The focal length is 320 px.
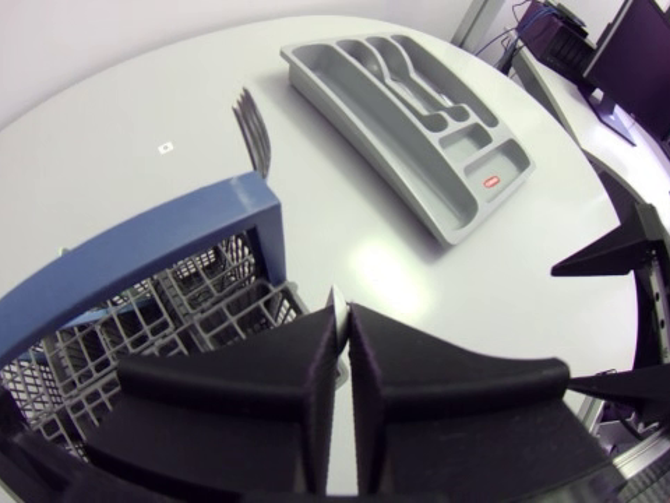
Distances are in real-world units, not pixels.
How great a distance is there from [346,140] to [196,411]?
39.6 centimetres

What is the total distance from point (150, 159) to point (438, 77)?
0.50 m

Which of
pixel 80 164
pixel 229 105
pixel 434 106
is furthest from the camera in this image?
pixel 434 106

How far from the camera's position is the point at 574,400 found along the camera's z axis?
308 millimetres

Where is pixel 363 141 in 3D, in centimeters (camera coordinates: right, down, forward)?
(3.3, -12.7, 35.2)

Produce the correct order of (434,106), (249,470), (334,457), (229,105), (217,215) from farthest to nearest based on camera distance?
(434,106), (229,105), (334,457), (217,215), (249,470)

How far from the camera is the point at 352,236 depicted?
341 mm

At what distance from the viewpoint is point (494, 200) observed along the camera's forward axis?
373 mm

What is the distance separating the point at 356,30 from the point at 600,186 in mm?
688

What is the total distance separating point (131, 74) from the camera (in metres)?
0.38

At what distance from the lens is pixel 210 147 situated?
351 mm

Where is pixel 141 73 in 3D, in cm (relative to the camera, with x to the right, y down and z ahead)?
(-31.8, -28.0, 38.2)

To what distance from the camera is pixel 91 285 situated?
0.209 ft

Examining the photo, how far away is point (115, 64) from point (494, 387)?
65.0 centimetres

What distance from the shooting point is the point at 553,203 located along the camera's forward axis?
1.511 ft

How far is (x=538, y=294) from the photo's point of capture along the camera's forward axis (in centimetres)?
36.7

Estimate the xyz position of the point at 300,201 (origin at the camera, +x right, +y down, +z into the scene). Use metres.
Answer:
(-0.038, -0.055, 0.345)

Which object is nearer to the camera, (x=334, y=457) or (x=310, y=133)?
(x=334, y=457)

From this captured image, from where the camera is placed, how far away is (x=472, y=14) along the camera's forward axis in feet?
1.93

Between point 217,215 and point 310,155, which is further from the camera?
point 310,155

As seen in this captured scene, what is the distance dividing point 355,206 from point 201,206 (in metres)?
0.28
